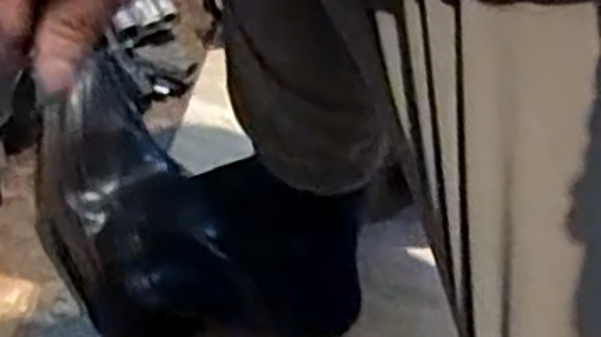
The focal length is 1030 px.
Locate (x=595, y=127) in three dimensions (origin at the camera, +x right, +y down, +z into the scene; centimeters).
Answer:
(12.5, -1.7, 44.0)

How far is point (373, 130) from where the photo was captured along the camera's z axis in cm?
60.4

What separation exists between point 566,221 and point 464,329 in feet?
0.203

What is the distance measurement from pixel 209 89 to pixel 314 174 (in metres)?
0.248

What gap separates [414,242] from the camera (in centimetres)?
84.8

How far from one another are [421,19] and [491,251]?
0.343ft

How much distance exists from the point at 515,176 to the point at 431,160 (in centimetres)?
3.5

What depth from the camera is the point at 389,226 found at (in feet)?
2.814

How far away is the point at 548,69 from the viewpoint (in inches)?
17.49

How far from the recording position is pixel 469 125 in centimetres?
44.2

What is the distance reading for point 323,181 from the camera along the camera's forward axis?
0.662m

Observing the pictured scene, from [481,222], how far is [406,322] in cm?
40.0

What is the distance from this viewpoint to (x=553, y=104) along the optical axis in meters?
0.441

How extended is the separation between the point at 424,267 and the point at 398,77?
41.4cm

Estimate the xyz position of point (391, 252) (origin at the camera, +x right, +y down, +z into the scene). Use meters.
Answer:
(0.075, 0.069, 0.845)

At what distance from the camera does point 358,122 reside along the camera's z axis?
598mm

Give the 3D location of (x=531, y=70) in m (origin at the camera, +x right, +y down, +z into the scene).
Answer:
(0.099, -0.042, 0.445)

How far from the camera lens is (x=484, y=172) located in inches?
17.23
